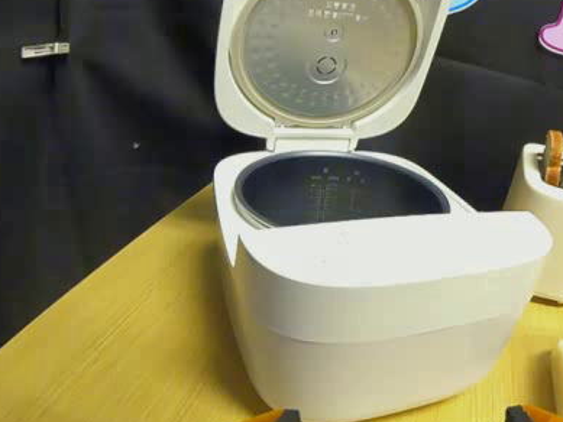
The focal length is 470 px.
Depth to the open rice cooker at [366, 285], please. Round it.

About 26 cm

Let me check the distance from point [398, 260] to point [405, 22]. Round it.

About 32 cm

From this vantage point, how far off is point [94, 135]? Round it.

About 89 cm

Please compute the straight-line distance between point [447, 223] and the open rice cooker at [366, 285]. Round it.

About 9 cm

